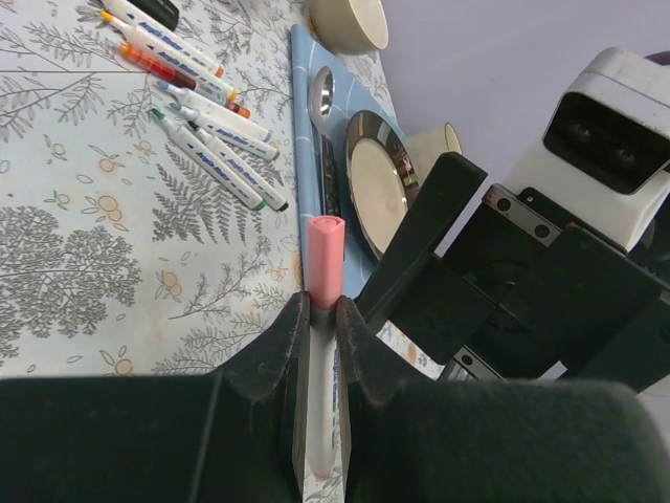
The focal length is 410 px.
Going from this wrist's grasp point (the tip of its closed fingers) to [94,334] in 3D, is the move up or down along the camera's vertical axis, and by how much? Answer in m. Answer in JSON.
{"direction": "down", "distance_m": 0.025}

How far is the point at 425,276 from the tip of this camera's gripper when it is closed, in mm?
80

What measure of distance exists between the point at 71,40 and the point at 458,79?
59.6 cm

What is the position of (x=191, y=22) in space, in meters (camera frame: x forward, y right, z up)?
(0.329, -0.110, 0.188)

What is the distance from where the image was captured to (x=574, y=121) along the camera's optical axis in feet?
0.505

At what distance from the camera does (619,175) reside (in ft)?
0.521

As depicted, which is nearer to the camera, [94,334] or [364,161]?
[94,334]

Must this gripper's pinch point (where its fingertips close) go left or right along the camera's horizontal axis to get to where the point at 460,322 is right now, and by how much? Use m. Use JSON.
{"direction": "right", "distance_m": 0.068}

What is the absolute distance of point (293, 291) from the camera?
372 mm

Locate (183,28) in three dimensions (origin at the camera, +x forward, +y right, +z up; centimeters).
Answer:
(32.1, -11.3, 17.9)

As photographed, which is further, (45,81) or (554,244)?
(45,81)

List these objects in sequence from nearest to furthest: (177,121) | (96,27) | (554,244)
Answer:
(554,244), (96,27), (177,121)

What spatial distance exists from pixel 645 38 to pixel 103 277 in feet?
2.355

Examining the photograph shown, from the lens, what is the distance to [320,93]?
44.5 cm

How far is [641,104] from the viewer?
0.134m

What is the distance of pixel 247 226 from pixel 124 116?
120 mm

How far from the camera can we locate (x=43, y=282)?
0.673ft

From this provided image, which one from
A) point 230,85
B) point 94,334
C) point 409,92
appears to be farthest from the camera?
point 409,92

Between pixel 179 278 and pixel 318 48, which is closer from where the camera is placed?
pixel 179 278

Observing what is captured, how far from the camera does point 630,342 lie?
14.8 centimetres

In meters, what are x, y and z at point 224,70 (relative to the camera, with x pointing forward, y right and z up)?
(0.351, -0.088, 0.159)

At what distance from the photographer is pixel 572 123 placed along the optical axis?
156 millimetres

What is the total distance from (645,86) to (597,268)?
0.067 metres

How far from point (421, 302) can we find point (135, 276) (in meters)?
0.169

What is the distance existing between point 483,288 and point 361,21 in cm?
44.4

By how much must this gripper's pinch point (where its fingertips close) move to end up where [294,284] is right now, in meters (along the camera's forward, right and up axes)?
(0.226, -0.028, -0.009)

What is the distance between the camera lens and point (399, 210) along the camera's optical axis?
58.3cm
